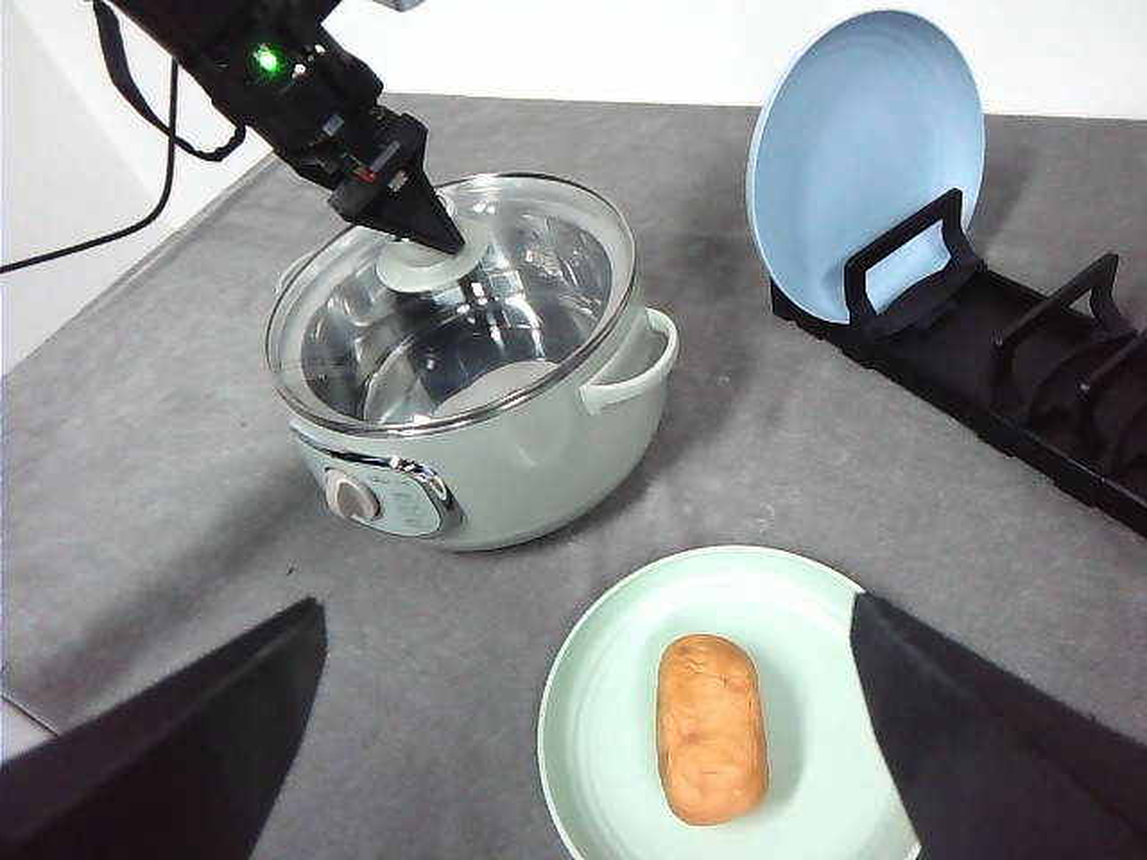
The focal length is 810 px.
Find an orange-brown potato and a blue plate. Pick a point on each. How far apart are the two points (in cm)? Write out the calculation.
Orange-brown potato: at (710, 721), depth: about 38.1 cm
Blue plate: at (870, 129), depth: about 55.9 cm
Offset in the image plane: about 36.8 cm
Depth offset = 55.9 - 38.1 = 17.8 cm
Distance = sqrt(offset in the image plane^2 + depth offset^2) = sqrt(36.8^2 + 17.8^2) = 40.9 cm
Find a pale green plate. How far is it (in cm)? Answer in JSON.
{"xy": [830, 807], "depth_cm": 39.0}
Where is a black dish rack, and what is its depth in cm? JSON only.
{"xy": [1045, 377], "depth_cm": 49.9}
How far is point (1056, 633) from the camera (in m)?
0.425
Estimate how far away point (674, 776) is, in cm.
37.5
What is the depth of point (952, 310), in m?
0.577
